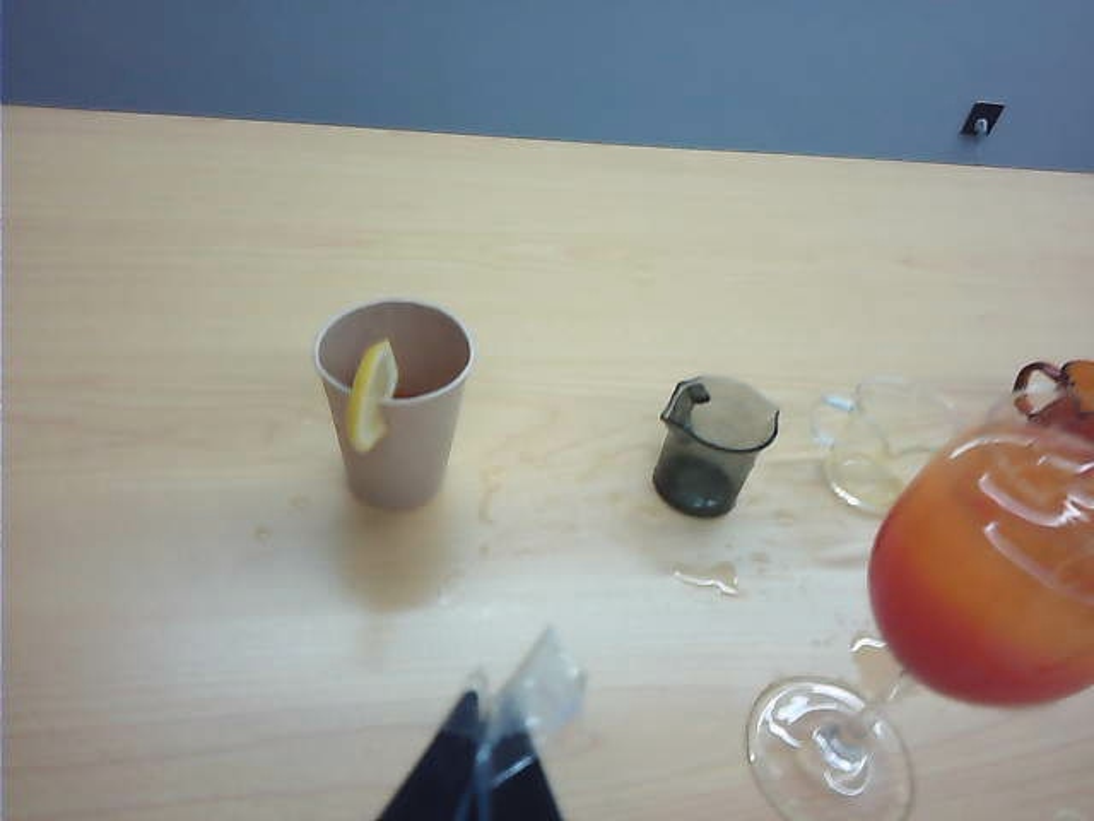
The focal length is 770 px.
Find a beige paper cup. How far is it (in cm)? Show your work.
Pixel: (400, 474)
Edge pixels: (357, 496), (407, 300)
Size in the image = sqrt((407 - 357)^2 + (496 - 300)^2) = 202 px
Actual size: about 10.5 cm
Depth = focal length * actual size / size in the image = 770 * 10.5 / 202 = 40.0 cm
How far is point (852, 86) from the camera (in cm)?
187.1
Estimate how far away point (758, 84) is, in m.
1.78
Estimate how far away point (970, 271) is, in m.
0.69
